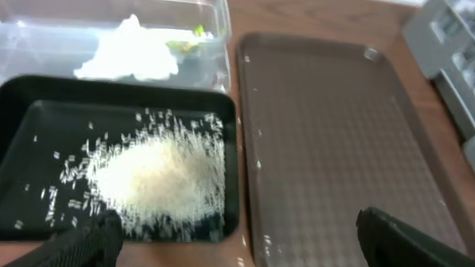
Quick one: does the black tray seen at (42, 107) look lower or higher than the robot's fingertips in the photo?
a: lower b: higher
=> b
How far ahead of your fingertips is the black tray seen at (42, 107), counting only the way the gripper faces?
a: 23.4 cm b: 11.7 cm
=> a
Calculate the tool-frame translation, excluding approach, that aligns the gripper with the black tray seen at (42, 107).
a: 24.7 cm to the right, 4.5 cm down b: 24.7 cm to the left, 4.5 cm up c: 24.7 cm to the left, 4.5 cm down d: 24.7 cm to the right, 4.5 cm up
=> c
